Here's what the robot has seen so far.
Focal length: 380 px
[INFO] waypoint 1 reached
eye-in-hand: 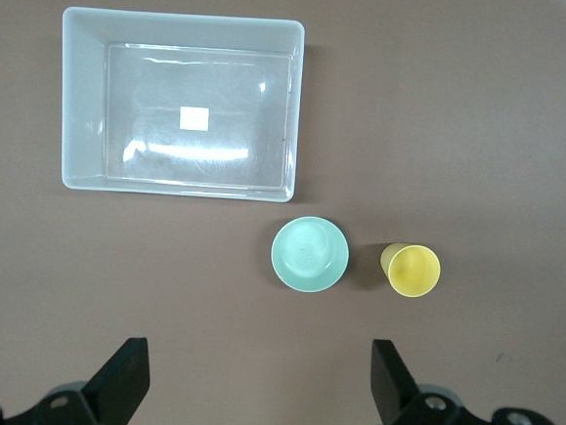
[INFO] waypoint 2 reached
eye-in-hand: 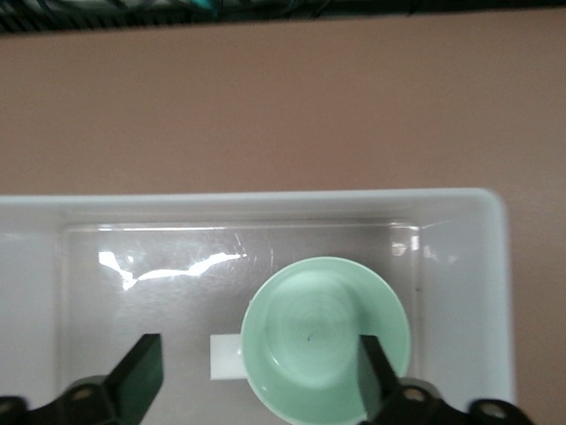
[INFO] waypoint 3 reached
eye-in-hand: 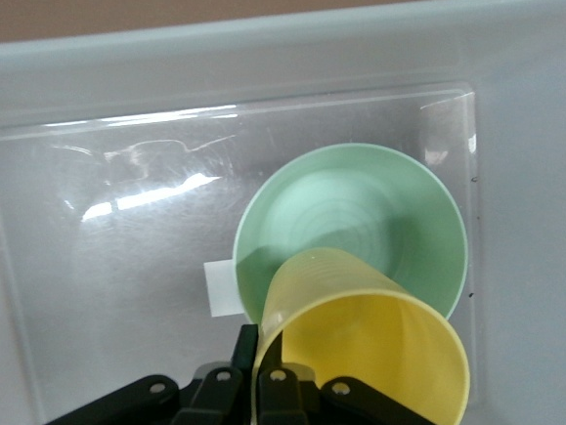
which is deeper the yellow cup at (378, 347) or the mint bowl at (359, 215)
the mint bowl
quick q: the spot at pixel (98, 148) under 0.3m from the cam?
yes
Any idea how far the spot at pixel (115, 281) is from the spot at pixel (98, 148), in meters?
0.081m
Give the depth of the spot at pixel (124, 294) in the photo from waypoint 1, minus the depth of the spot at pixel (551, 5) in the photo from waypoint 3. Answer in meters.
0.506m
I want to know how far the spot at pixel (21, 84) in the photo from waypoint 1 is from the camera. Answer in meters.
0.606m
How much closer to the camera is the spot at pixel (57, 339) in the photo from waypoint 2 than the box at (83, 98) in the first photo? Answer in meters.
0.255m
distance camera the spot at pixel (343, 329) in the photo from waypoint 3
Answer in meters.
0.220m
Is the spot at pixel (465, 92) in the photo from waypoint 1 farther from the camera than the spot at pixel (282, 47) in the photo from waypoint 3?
yes
